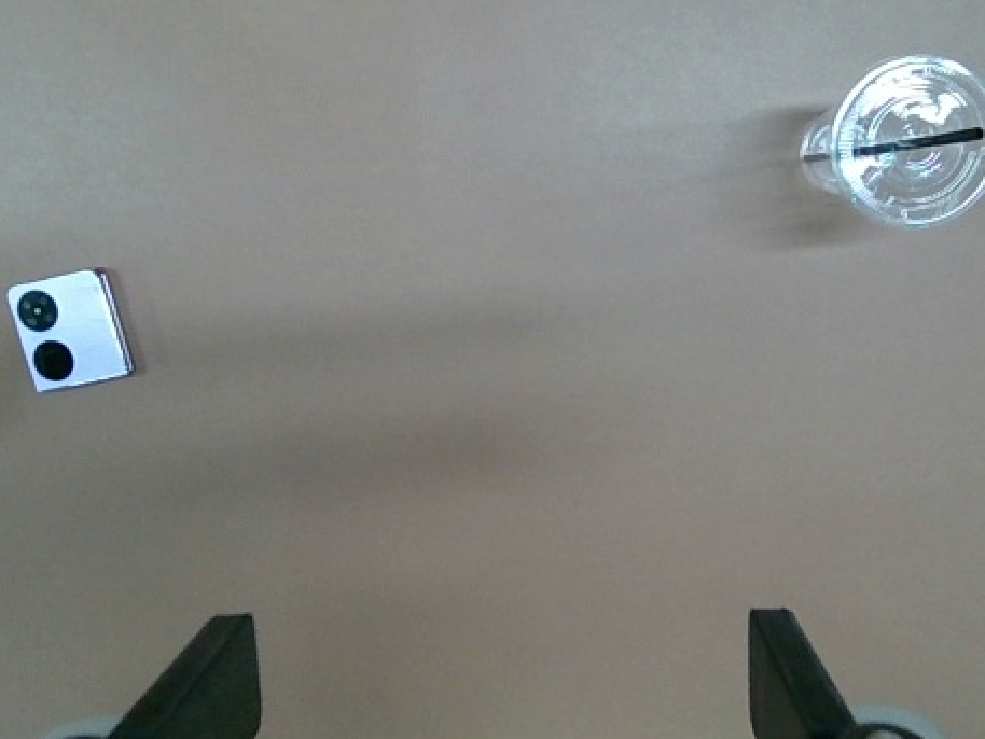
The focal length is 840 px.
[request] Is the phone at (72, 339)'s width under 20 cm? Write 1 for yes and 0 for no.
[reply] 1
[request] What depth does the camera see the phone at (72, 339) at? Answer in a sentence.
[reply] The depth of the phone at (72, 339) is 640 mm.
